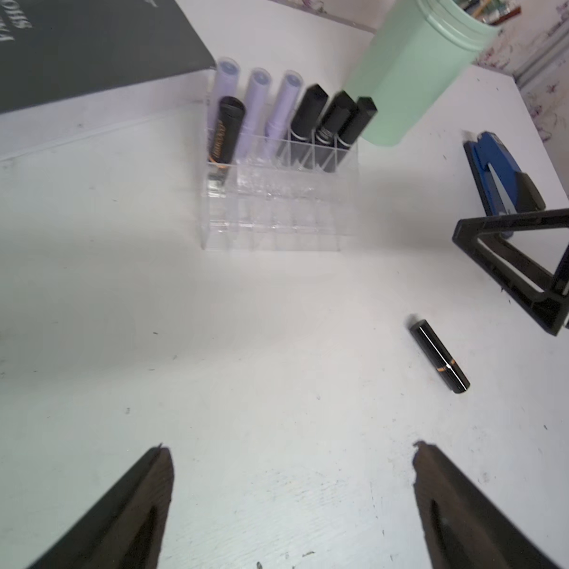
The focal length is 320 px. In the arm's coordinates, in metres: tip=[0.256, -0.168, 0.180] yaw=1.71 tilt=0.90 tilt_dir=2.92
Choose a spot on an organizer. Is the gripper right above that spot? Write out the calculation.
Organizer: at (274, 231)
Going straight down, the gripper lands at: (202, 427)
Error right in the picture ≈ 0.053 m
Error up in the picture ≈ 0.167 m
Picture right, in the arm's axes = (cos(yaw), sin(yaw)) = (cos(1.71), sin(1.71)) = (-0.139, 0.990)
Picture up, in the arm's axes = (-sin(yaw), cos(yaw)) = (-0.990, -0.139)
Move = error right × picture right + error up × picture up = 0.053 × (-0.139, 0.990) + 0.167 × (-0.990, -0.139) = (-0.173, 0.029) m
New position = tip + move = (0.256, -0.168) + (-0.173, 0.029) = (0.083, -0.139) m
Distance to move = √((-0.173)² + 0.029²) = 0.175 m
Lined up (within 0.02 m)? 0.175 ≥ 0.02, so no
